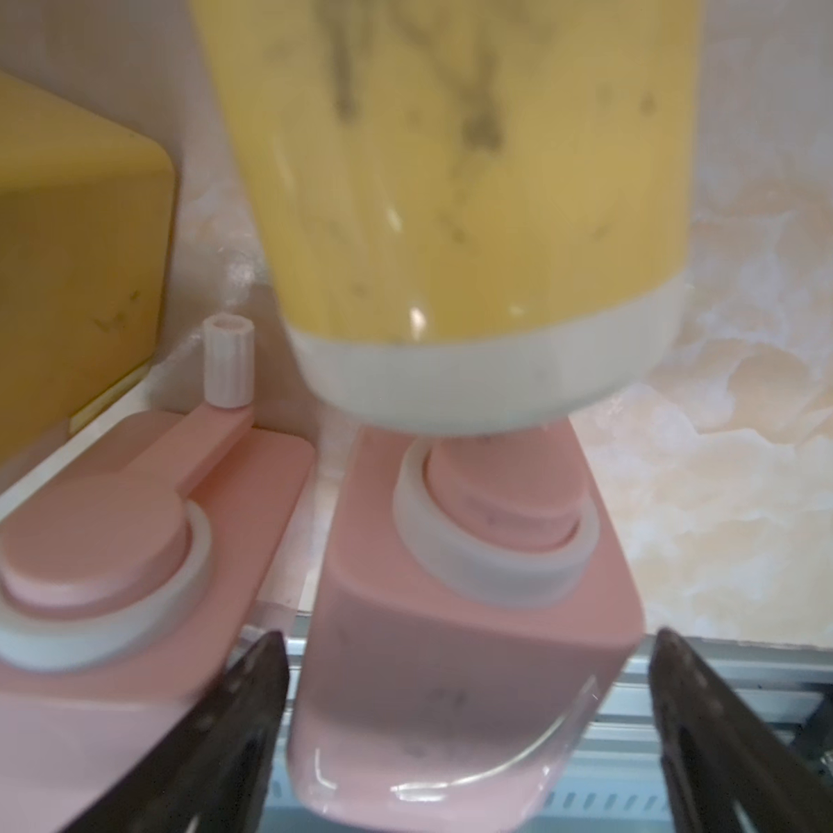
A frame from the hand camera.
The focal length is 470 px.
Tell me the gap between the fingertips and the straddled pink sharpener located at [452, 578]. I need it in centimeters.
3.7cm

